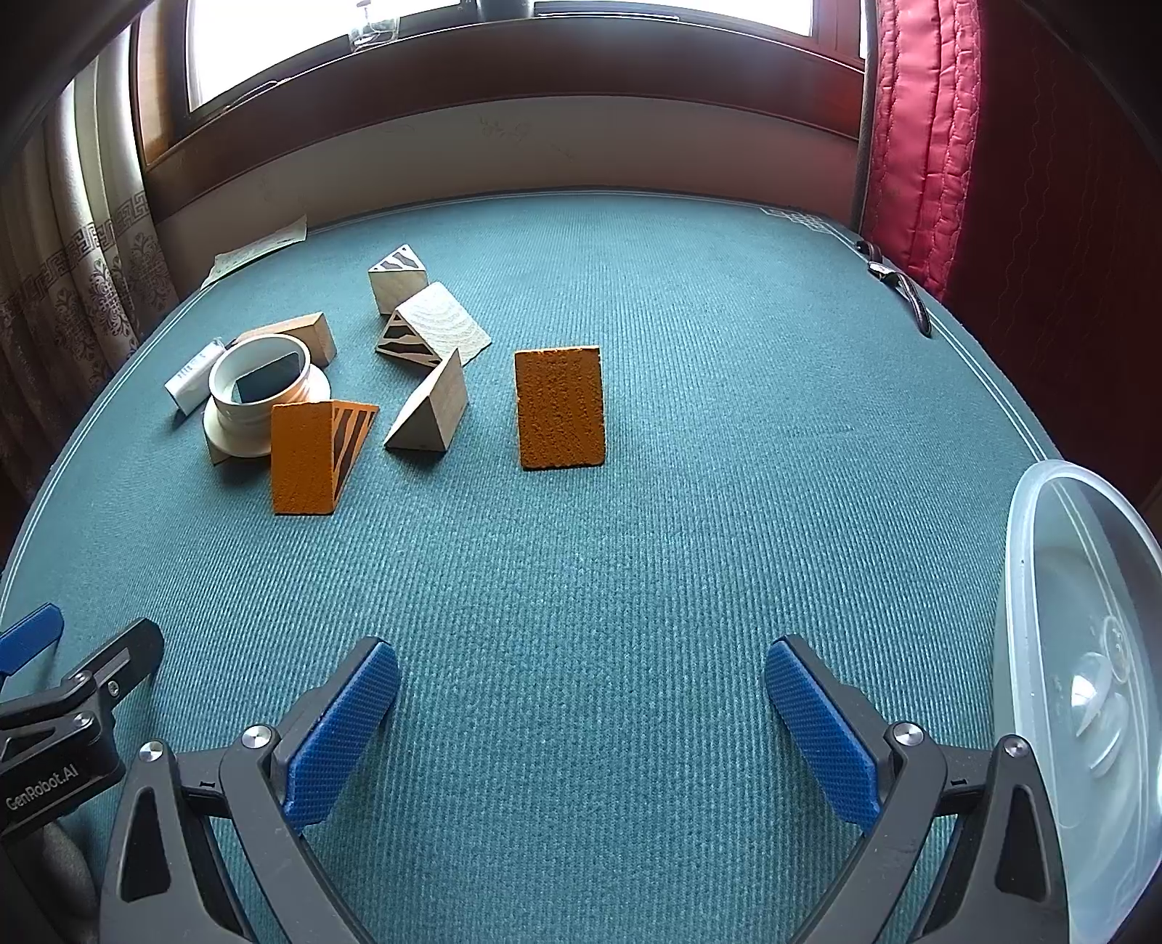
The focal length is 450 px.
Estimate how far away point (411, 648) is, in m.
0.11
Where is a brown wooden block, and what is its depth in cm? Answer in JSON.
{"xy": [558, 385], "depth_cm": 14.8}
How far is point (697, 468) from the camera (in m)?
0.15
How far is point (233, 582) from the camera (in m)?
0.12
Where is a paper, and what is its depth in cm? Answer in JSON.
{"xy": [292, 234], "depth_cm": 38.1}
